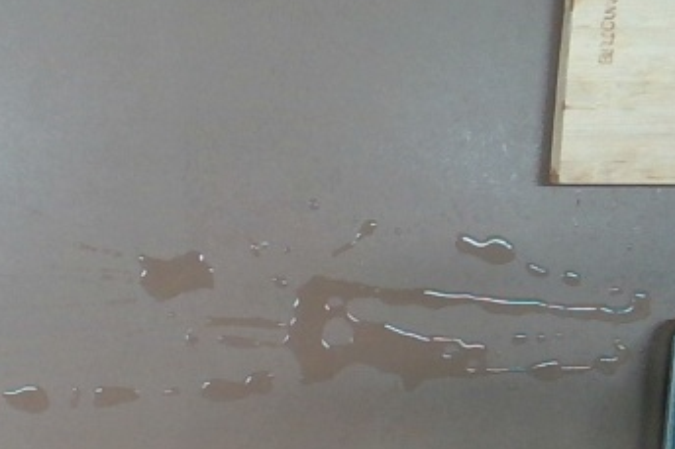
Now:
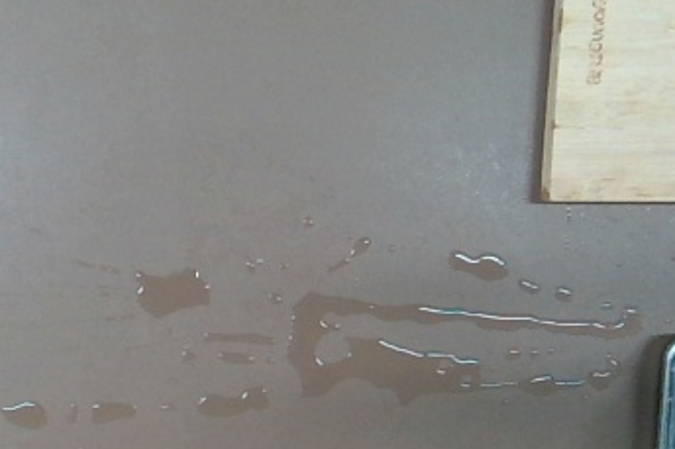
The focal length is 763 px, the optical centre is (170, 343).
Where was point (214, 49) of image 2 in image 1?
[219, 28]
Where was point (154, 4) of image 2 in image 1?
out of view
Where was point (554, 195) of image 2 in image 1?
[563, 177]
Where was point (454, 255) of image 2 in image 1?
[461, 239]
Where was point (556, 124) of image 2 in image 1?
[566, 105]
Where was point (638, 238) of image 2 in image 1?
[648, 221]
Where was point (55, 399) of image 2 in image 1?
[58, 383]
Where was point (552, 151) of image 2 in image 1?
[562, 133]
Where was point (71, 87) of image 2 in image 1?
[73, 66]
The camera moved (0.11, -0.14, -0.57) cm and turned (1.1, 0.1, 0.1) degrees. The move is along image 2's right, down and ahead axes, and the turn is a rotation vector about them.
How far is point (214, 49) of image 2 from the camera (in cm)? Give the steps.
Match in image 1: (219, 28)
Lens distortion: small
Corrected for the turn = (219, 28) rotated by (-1.1, -0.1, -0.1) degrees = (217, 45)
Shift in y = 45 - 49 = -4 px, too small to triangulate
Depth ~ 56.2 cm
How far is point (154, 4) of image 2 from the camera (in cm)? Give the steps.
Match in image 1: out of view, so can't triangulate
Depth ~ 55.6 cm
